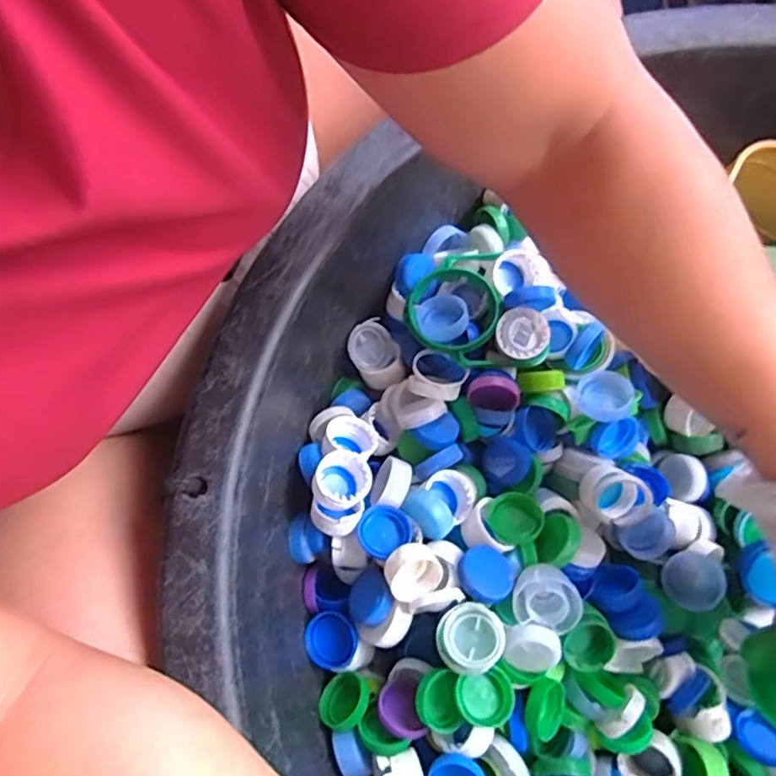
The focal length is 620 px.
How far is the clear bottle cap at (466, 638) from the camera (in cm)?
34.1
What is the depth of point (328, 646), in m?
0.362
